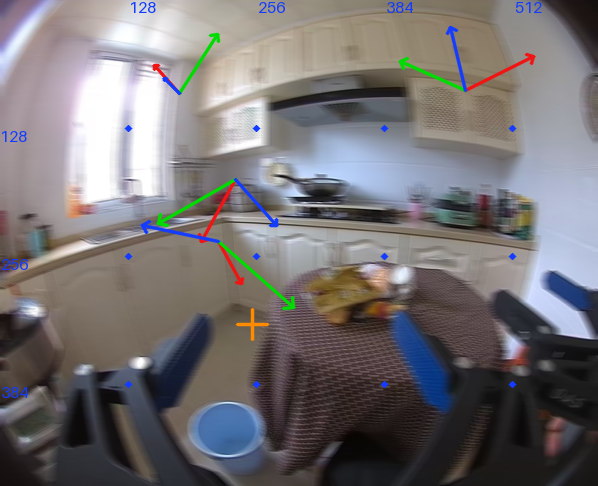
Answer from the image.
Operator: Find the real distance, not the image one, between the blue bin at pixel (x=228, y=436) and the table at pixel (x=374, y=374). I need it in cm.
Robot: 78.0 centimetres.
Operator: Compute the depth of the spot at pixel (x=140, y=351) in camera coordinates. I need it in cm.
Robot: 101.6 centimetres.
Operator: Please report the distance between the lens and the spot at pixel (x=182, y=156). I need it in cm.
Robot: 175.5 centimetres.
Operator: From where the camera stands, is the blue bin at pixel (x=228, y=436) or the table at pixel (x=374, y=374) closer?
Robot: The table.
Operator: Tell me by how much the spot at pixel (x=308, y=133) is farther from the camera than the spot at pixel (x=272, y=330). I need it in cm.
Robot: 130.3 centimetres.
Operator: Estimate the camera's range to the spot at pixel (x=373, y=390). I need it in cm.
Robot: 29.0 centimetres.
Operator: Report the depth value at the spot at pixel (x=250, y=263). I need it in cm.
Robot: 163.0 centimetres.
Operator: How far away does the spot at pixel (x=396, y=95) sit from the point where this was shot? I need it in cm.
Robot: 100.1 centimetres.
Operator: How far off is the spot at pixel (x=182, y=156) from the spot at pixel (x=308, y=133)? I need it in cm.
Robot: 113.0 centimetres.
